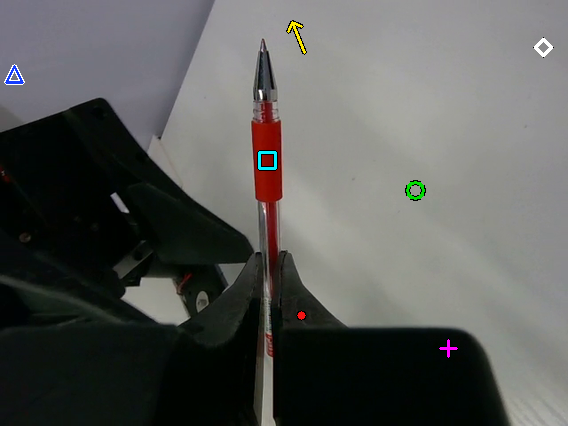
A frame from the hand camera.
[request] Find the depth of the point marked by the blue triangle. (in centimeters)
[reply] 51.7cm
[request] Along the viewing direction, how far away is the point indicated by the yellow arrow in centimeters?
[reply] 38.8cm
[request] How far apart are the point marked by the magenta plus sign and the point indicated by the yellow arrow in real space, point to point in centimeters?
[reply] 42.3cm
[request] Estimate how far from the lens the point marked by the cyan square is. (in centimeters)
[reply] 12.7cm
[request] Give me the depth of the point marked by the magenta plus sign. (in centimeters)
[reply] 3.2cm
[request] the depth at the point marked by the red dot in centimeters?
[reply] 8.2cm
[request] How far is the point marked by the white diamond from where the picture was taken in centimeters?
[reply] 20.0cm
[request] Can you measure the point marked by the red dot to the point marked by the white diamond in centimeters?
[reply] 22.3cm
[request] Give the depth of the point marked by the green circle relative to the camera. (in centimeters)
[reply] 24.8cm
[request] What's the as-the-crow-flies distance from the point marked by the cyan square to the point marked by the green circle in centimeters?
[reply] 15.6cm
